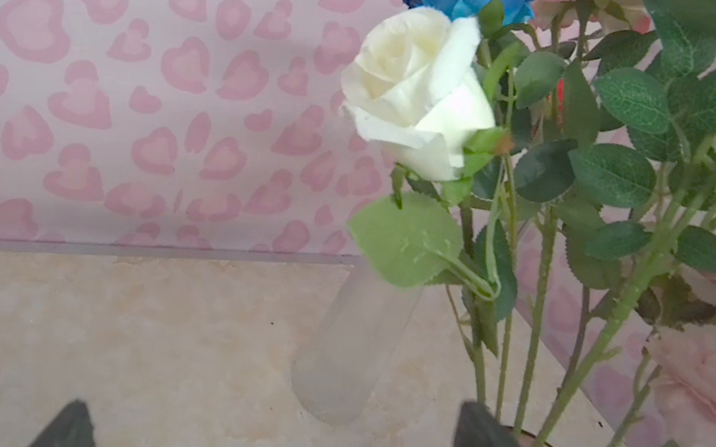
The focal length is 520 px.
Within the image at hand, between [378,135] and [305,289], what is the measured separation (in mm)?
571

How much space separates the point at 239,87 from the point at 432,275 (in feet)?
1.42

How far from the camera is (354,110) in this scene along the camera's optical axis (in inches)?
6.83

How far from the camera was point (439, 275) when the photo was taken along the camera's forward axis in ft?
0.77

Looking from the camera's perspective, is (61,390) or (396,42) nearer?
(396,42)

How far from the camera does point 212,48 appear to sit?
542mm

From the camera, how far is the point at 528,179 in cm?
32.0

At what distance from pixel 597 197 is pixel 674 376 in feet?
0.30

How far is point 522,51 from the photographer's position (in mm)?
303

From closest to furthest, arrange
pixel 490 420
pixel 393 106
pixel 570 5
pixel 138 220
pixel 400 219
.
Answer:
1. pixel 490 420
2. pixel 393 106
3. pixel 400 219
4. pixel 570 5
5. pixel 138 220

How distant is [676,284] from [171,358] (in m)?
0.44

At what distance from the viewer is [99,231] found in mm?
619

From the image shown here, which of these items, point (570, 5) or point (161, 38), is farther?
point (161, 38)

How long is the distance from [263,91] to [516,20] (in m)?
0.38

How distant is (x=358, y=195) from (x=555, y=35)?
45.5cm

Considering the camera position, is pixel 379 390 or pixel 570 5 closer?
pixel 570 5

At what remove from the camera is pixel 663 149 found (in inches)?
11.10

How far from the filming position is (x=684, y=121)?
0.27 meters

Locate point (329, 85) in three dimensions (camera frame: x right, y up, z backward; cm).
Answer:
(-3.9, 16.5, -64.5)

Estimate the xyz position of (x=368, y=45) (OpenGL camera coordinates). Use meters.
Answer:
(0.003, 0.060, -0.182)

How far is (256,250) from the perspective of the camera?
0.76 meters

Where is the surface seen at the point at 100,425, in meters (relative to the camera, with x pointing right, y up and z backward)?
(-0.234, -0.169, -0.465)

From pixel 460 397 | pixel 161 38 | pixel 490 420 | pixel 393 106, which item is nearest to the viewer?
pixel 490 420
